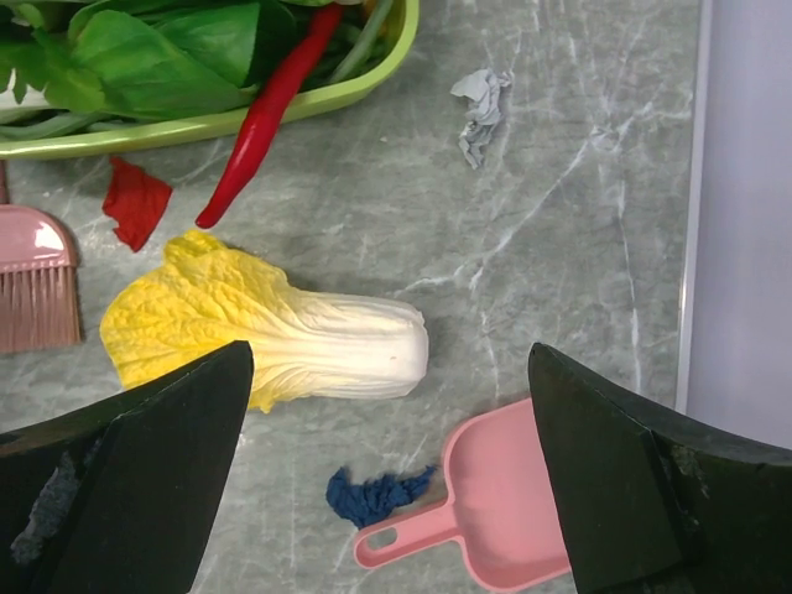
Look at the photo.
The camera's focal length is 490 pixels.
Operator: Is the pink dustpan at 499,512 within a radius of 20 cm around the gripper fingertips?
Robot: no
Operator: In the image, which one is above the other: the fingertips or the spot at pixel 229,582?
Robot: the fingertips
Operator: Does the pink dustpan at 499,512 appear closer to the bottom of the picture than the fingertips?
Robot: yes
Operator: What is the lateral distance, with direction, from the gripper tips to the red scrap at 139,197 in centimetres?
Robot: 20.9 cm left
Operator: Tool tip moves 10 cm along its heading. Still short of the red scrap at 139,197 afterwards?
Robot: yes
